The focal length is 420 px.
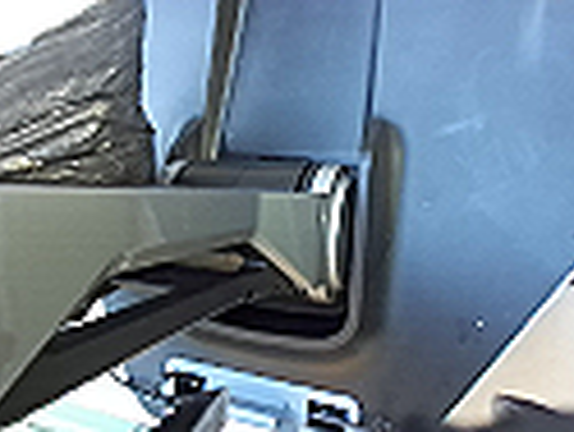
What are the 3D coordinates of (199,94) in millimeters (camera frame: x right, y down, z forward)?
(-100, -140, 482)

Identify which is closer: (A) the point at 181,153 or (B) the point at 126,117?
(B) the point at 126,117

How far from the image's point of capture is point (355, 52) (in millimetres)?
440

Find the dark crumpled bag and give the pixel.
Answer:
[43, 108]

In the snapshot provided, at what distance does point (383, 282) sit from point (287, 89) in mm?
242

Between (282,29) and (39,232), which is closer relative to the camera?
(39,232)

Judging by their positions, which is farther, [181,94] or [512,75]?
[181,94]

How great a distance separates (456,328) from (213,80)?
365 millimetres

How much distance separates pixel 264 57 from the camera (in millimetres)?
484

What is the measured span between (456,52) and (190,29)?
0.964ft

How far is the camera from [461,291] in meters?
0.353

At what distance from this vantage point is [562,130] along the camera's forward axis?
1.114 feet

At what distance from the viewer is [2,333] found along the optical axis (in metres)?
0.126

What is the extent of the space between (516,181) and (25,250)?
13.93 inches

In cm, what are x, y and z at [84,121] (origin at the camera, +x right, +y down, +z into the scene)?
(-10.8, -5.1, 22.7)

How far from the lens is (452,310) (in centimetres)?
35.4

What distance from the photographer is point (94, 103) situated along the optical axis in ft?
0.752

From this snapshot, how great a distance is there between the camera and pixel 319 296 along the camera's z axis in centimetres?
34.8
